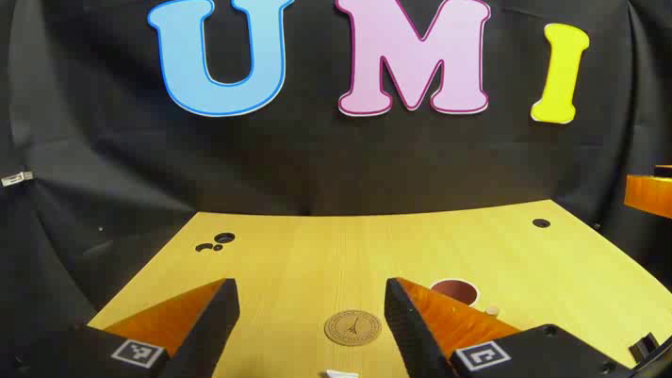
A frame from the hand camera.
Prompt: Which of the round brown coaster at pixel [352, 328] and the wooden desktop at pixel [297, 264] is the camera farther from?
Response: the wooden desktop

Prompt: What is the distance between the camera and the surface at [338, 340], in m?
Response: 0.427 metres

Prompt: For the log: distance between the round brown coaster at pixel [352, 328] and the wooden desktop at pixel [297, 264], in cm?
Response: 21.9 centimetres

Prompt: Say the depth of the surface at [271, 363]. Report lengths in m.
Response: 0.379 metres

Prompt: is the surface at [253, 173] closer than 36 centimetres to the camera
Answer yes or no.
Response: no

